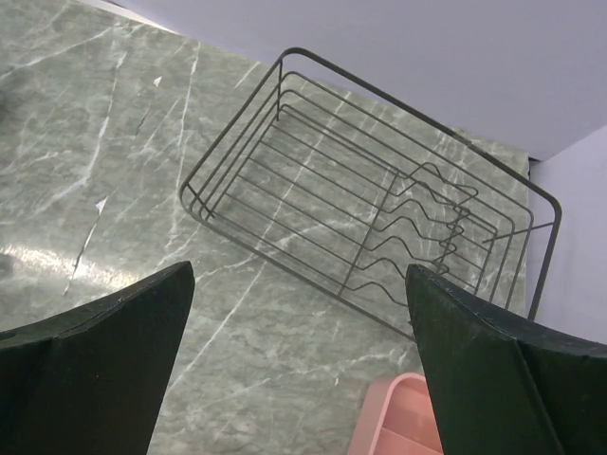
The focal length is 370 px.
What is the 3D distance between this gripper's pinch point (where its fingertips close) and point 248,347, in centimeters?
33.7

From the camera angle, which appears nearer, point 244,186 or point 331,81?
point 244,186

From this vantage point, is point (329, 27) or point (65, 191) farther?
point (329, 27)

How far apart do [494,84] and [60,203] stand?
0.60 metres

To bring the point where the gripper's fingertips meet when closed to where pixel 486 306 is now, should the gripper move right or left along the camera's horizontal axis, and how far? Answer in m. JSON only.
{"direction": "right", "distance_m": 0.051}

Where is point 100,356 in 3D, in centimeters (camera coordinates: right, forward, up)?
(-4.9, 8.6, -3.1)

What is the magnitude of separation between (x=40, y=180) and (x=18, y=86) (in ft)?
0.46

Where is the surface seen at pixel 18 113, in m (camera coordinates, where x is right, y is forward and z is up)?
(-0.378, 0.478, 0.145)

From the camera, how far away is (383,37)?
1.635 feet

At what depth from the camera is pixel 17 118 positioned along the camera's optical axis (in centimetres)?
47.5

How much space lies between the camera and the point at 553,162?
0.62 meters

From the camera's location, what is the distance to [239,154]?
52.2 cm

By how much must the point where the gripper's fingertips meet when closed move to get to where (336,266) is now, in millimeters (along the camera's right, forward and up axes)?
(40, 356, -37)

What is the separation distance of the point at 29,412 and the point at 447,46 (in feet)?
1.80

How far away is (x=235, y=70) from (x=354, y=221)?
0.29 m

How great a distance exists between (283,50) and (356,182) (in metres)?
0.23

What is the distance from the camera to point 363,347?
48.1 centimetres

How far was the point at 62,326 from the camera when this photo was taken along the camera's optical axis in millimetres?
83

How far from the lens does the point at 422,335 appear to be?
0.13 metres

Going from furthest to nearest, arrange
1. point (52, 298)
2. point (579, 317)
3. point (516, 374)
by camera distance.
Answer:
point (579, 317) → point (52, 298) → point (516, 374)

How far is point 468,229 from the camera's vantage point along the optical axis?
566 millimetres

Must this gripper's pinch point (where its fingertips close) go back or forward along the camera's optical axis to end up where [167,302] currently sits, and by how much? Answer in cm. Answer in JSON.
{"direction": "back", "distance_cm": 2.4}

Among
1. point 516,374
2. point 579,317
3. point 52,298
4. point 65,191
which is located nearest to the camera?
point 516,374

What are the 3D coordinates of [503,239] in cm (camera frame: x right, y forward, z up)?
(29.8, 57.4, -2.1)

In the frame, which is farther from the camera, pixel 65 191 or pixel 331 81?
pixel 331 81

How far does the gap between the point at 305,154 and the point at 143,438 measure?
0.47 metres

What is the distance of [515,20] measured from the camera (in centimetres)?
43.2
